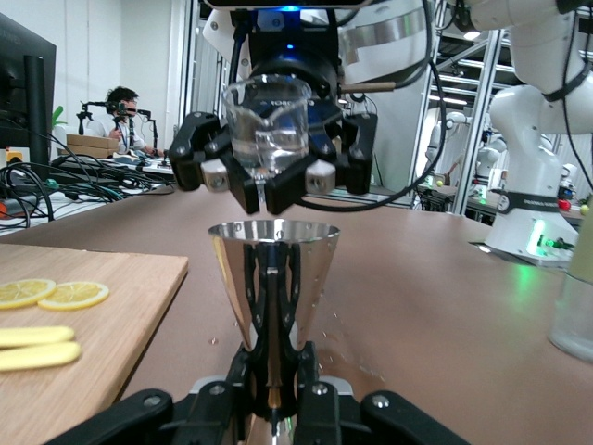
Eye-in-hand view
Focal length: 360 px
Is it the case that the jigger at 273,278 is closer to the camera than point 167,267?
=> Yep.
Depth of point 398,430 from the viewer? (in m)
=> About 0.096 metres.
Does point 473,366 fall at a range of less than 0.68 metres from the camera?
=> Yep.
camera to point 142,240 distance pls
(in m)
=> About 0.606 metres.
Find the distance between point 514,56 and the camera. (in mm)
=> About 650 millimetres.
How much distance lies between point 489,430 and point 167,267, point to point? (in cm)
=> About 36.8 centimetres.
